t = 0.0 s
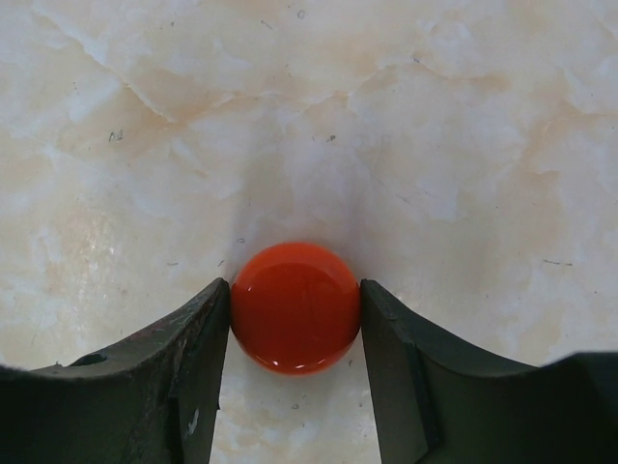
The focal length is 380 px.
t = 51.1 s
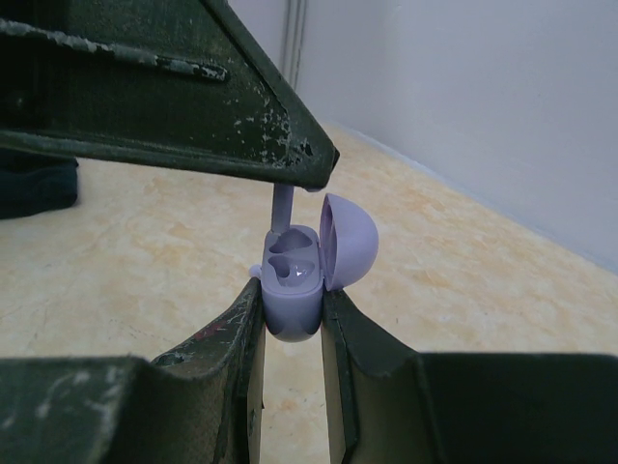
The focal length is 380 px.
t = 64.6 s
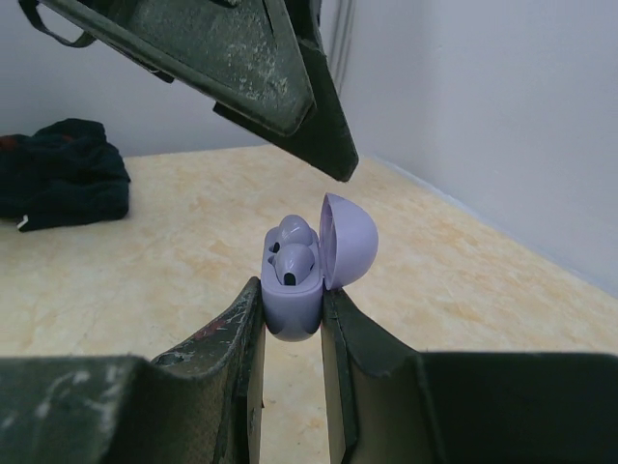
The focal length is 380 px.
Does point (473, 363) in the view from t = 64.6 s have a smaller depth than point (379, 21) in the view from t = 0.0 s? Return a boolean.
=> True
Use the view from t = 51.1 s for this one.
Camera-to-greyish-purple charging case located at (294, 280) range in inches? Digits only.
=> 4.8
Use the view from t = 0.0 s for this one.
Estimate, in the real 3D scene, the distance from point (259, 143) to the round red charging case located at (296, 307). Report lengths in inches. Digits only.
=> 2.6
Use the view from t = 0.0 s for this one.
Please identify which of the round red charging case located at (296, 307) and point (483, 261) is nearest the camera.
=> round red charging case located at (296, 307)
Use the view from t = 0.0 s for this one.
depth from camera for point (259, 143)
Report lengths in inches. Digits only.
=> 6.0
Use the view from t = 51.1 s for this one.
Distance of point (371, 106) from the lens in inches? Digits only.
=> 30.9
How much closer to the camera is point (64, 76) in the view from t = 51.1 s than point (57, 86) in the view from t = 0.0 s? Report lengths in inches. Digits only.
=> 2.6
